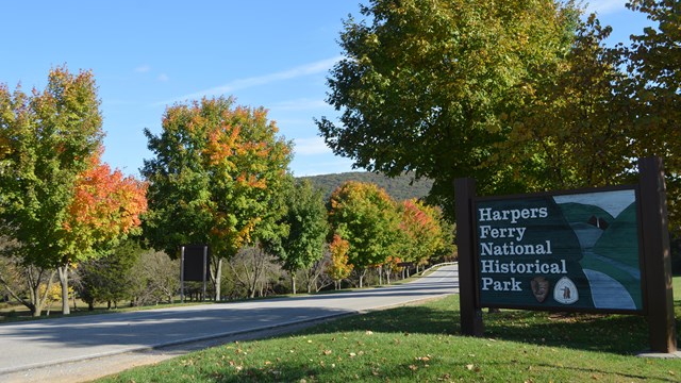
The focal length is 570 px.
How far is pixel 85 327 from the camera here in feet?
48.3

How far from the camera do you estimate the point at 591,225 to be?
9.73 metres

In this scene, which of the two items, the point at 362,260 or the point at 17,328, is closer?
the point at 17,328

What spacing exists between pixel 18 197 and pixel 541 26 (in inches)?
748

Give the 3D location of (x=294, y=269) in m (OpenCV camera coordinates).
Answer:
(-3.70, 6.25, 45.56)

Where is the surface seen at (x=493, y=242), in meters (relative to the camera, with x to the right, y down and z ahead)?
(2.89, 0.96, 10.78)

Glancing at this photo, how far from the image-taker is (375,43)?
15.2 meters

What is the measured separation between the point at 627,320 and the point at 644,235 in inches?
180

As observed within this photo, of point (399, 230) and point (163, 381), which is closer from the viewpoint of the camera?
point (163, 381)

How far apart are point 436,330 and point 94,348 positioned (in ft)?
22.7

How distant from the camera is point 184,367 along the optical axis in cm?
853

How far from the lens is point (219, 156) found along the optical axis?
32562mm

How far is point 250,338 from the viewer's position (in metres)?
12.8

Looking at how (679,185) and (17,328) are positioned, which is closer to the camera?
(679,185)

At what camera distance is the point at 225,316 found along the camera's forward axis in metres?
17.6

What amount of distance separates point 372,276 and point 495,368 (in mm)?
69113

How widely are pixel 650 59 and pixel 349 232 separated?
1849 inches

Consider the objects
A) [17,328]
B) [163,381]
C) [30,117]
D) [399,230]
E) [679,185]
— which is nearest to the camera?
[163,381]

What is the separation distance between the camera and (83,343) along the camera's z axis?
11.9m

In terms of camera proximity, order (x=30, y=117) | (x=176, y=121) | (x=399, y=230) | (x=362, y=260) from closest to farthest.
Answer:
1. (x=30, y=117)
2. (x=176, y=121)
3. (x=362, y=260)
4. (x=399, y=230)

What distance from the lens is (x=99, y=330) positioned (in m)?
14.1

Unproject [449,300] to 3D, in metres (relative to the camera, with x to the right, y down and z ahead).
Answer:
(4.14, 4.14, 21.62)

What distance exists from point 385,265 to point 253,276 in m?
28.3
